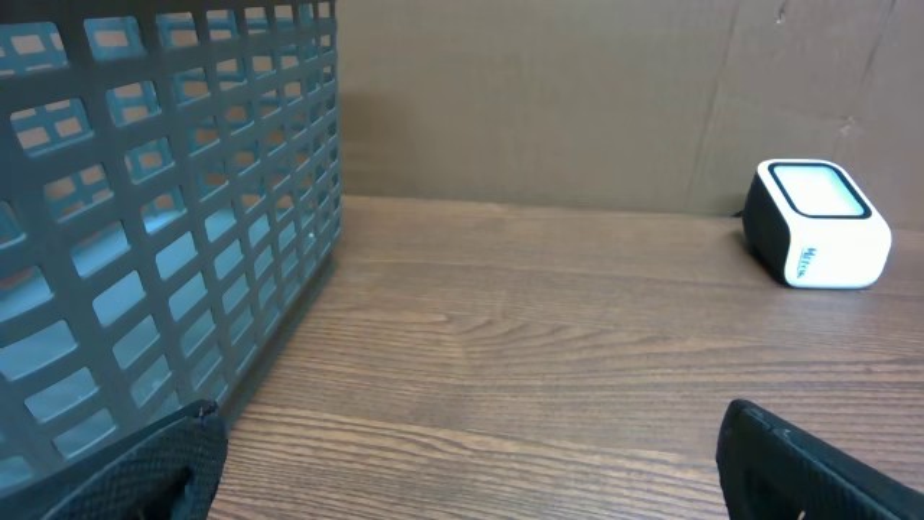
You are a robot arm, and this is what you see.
Quick check: fingertips to the white barcode scanner, along the approach axis, how far?
Options: 644 millimeters | 311 millimeters | 1333 millimeters | 150 millimeters
=> 311 millimeters
In this wrist-cam shot, is the white barcode scanner right of the fingers?
Options: Yes | No
=> Yes
